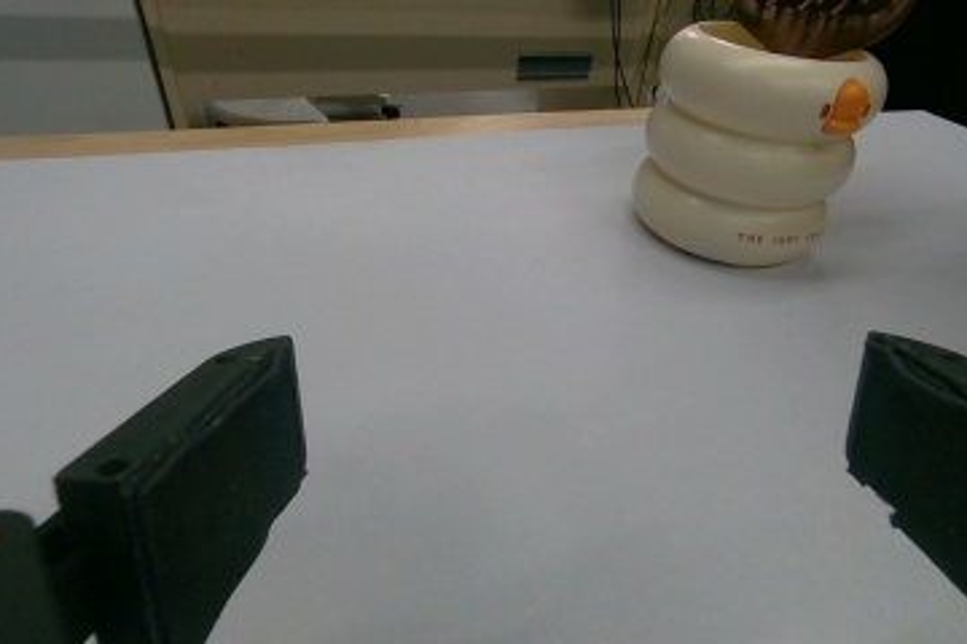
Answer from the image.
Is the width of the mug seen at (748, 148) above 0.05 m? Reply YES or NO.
YES

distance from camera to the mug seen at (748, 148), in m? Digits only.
0.258

